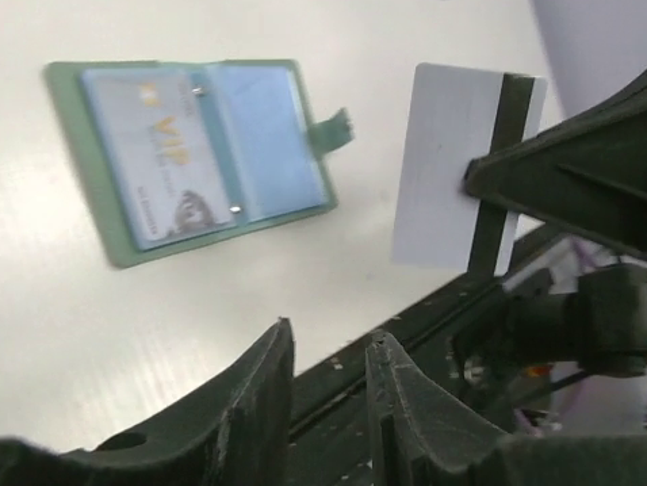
**Question:** Which side of the silvery VIP card at (466, 110) is the inner side, facing the silvery credit card at (144, 108), in the image, left or right?
**Answer:** Left

**Question:** If the silvery credit card at (144, 108) were pushed directly away from the silvery VIP card at (466, 110), would it move to the left or right in the image?
**Answer:** Left

